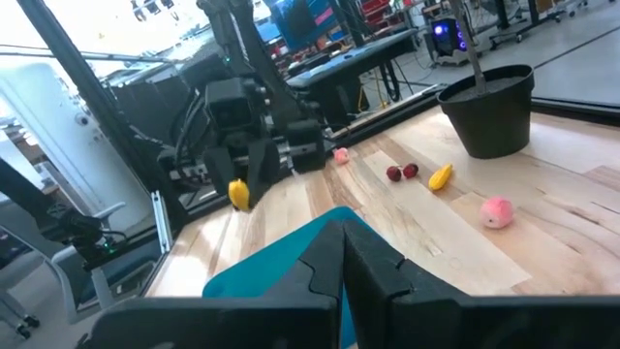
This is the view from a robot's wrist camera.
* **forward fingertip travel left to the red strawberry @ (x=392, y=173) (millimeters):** 378
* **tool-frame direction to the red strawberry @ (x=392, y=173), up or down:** down
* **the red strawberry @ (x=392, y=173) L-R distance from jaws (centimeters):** right 12.0
